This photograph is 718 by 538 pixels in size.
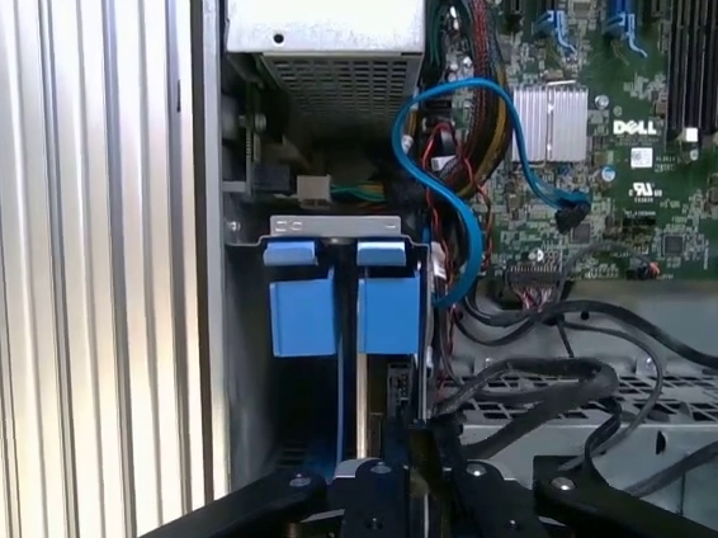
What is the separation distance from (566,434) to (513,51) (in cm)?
21.8

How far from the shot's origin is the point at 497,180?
0.302 metres

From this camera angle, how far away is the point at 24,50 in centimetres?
32.1

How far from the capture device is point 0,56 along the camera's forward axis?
1.055 ft

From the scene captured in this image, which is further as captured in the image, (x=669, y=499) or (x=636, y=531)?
(x=669, y=499)

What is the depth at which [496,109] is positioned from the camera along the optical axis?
0.234 m

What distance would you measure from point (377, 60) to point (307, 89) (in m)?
0.042

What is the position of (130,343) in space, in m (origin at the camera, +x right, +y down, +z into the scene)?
(-0.149, 0.048, 0.328)

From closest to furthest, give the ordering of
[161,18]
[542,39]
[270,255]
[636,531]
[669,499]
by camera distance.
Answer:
[636,531] < [270,255] < [669,499] < [542,39] < [161,18]

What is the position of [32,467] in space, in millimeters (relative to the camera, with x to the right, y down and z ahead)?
(-217, 132, 333)

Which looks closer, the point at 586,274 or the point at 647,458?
the point at 647,458

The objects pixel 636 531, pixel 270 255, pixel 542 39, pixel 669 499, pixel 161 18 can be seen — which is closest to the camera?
pixel 636 531

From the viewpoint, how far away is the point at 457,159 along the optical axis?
0.823 feet

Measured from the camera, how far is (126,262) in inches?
12.83

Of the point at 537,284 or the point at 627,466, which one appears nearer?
the point at 627,466

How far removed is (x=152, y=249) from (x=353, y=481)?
26.2cm

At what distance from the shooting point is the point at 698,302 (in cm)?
31.7

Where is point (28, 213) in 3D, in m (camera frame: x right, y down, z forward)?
(-0.211, -0.035, 0.326)

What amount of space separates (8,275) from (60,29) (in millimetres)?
159

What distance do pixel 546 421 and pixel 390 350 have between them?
0.350 feet

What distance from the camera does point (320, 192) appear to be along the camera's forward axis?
8.75 inches

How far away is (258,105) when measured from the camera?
18.8cm

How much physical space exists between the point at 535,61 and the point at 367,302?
21.1 cm
